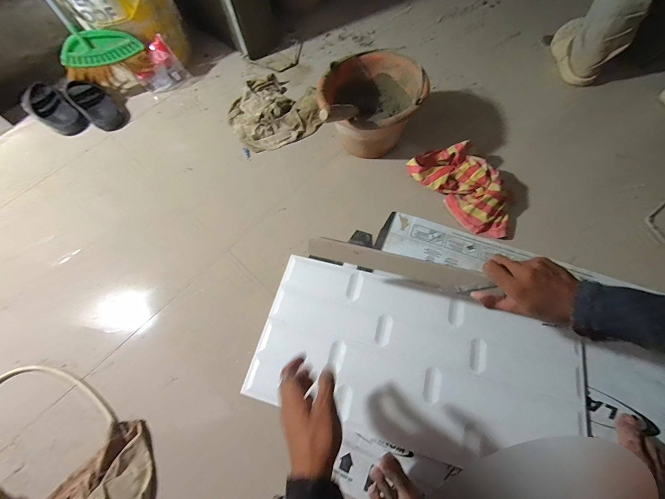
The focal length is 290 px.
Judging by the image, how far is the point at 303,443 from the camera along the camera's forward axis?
332mm

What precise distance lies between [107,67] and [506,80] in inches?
48.74

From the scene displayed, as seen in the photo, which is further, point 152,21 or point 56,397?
point 152,21

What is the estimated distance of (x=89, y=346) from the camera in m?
0.62

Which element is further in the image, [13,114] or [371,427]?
[13,114]

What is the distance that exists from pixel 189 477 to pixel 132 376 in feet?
0.74

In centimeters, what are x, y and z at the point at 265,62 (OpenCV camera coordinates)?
(-22.6, -63.0, 97.3)

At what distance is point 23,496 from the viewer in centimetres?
51.9

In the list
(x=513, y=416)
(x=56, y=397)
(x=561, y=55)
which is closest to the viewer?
(x=513, y=416)

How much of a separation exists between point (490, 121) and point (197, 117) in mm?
846

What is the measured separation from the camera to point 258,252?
68.2 cm

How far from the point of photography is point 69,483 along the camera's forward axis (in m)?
0.51

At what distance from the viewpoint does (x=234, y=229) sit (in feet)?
2.34

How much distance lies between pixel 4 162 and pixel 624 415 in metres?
1.62

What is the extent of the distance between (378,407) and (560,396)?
32.5 centimetres

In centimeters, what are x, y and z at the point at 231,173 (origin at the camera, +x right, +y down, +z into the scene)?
(-27.6, -20.9, 79.3)

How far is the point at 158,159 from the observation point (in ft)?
2.68

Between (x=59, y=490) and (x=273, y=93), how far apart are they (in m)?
1.02

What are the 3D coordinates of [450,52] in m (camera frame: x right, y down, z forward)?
(0.394, -0.660, 0.969)

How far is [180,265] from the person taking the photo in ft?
2.24

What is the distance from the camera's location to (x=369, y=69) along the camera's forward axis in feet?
2.40

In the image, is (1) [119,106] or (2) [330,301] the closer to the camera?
(2) [330,301]

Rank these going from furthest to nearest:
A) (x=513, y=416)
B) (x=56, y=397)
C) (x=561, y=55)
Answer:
1. (x=561, y=55)
2. (x=56, y=397)
3. (x=513, y=416)
